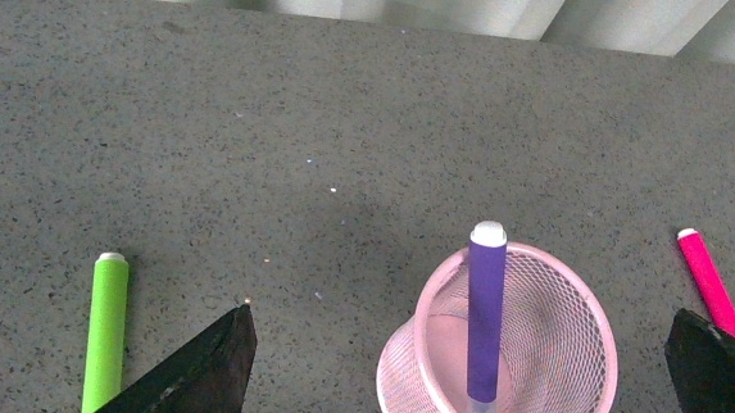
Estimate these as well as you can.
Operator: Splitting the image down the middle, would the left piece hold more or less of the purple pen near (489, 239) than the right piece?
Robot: less
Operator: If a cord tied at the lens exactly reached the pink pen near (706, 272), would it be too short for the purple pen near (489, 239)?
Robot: no
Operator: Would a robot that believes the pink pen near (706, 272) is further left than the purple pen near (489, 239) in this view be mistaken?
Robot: yes
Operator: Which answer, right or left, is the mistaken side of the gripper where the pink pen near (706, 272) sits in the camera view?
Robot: left
